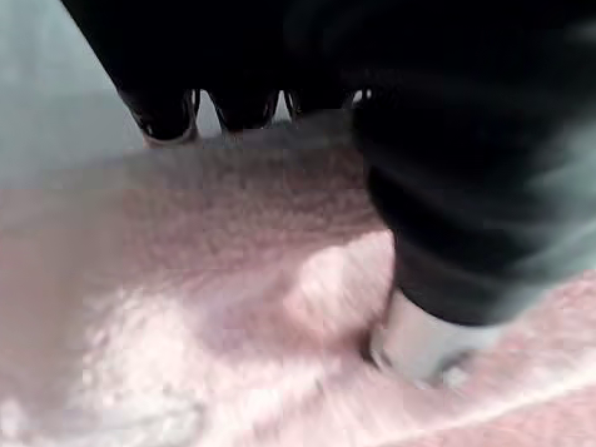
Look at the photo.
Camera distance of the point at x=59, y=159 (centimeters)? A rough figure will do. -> around 14 centimeters
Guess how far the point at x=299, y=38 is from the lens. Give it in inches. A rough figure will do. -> around 3 inches
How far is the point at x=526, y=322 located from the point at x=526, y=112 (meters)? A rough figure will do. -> around 0.06 meters
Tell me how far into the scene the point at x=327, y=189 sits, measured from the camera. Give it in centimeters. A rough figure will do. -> around 10 centimeters
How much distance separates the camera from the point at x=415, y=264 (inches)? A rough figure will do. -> around 3 inches
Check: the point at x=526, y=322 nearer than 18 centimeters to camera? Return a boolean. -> true
